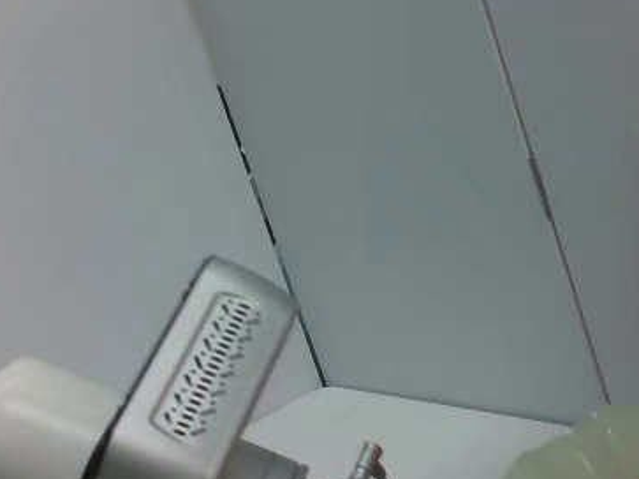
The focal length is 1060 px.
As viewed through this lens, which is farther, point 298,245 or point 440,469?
point 298,245

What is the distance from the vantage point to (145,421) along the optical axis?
0.430 meters

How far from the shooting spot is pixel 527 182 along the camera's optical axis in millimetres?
740

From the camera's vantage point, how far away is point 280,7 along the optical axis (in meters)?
0.911

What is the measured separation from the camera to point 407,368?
3.187 feet

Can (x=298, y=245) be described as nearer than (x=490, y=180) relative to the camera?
No

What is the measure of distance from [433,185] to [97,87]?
1.155 feet

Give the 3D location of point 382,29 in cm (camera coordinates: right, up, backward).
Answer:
(4.8, 16.1, -80.7)

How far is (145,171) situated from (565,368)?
449mm

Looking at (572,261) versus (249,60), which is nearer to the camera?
(572,261)

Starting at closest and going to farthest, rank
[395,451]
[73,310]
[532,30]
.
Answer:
[532,30], [395,451], [73,310]

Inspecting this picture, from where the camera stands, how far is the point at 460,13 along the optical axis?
72.7cm

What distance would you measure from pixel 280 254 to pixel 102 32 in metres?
0.276

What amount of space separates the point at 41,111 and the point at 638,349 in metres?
0.562

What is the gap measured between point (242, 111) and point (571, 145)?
427 millimetres

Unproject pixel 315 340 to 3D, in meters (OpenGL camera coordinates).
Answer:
(-0.003, -0.103, -1.095)

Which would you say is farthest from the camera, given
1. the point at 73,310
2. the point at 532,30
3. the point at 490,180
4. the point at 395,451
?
the point at 73,310

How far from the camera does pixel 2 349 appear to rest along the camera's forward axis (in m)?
0.963

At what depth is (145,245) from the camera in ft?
3.355

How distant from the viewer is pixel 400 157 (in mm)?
852

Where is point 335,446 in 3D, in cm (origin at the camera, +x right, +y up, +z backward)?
(1.4, -17.9, -93.8)

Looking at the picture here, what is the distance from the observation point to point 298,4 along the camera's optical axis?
2.905 ft

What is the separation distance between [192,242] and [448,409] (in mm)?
298
